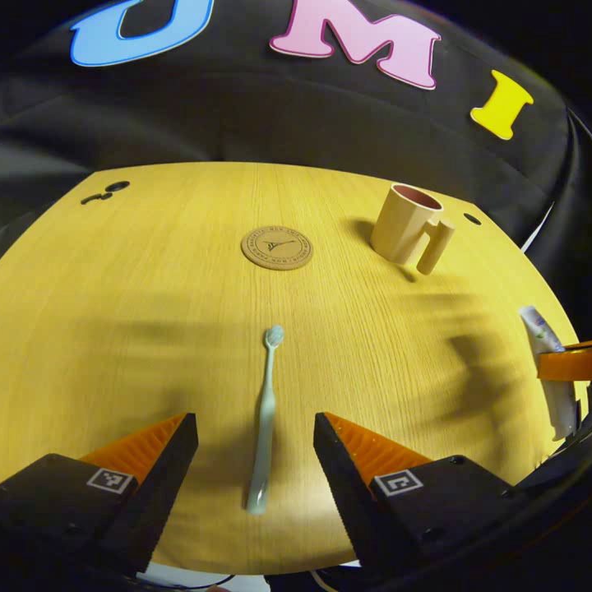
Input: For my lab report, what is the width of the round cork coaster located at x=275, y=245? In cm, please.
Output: ~8.8 centimeters
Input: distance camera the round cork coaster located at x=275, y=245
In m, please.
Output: ~0.319 meters
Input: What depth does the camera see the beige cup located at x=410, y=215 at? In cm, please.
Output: ~26.5 centimeters
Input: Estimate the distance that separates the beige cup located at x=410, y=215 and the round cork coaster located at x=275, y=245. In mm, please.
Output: ~176 millimeters
